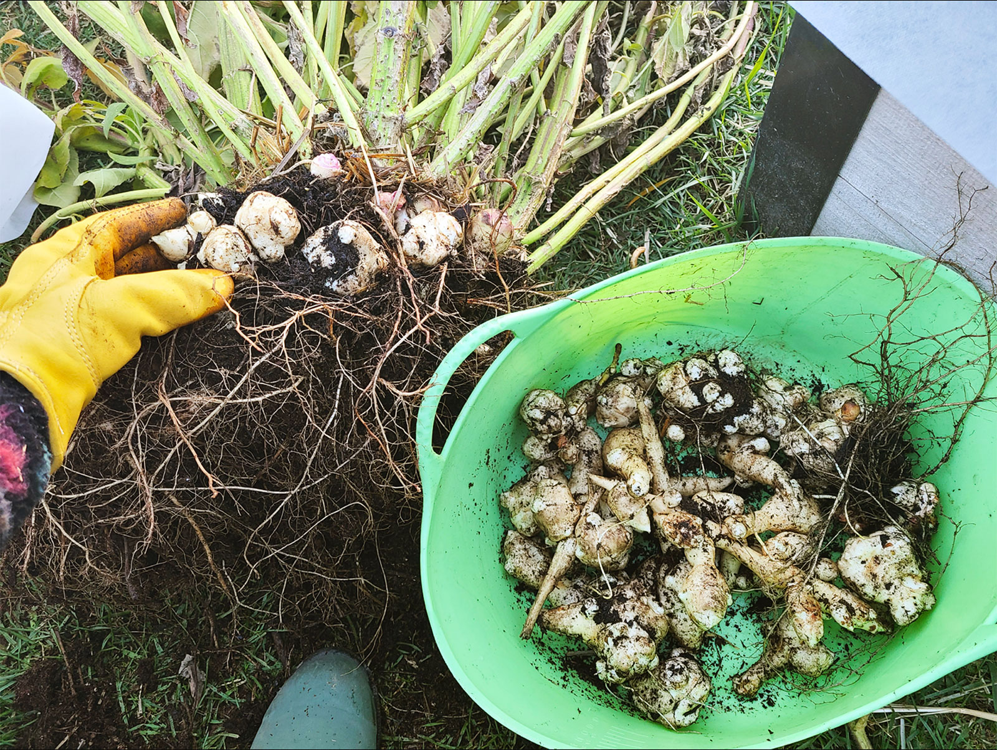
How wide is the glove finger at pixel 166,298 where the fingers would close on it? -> approx. 1.5 inches
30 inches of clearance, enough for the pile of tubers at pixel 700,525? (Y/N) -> Y
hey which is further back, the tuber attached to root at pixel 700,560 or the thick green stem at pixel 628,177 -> the thick green stem
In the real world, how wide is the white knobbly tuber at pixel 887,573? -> approx. 1.9 inches
